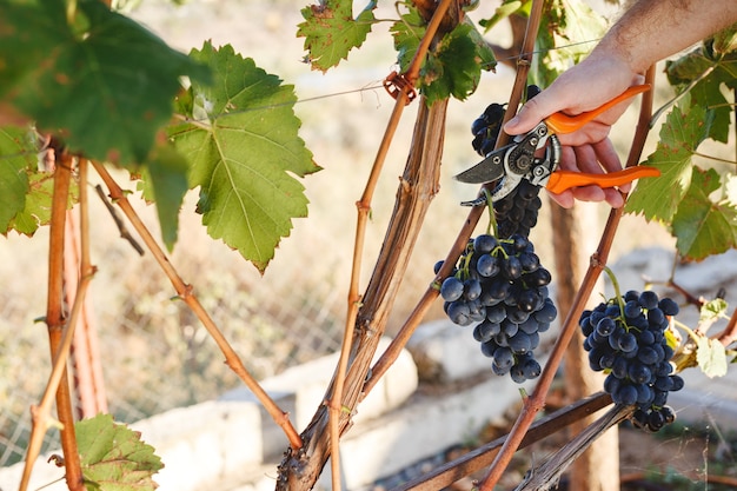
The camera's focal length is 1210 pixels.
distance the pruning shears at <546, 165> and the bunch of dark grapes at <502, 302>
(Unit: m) Best guess: 0.163 metres.
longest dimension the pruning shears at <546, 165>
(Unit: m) Around 0.210 metres long.
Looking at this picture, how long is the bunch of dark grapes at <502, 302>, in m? Best guess, 0.143 metres.
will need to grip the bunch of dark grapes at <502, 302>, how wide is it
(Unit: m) I'd say 0.096 metres.
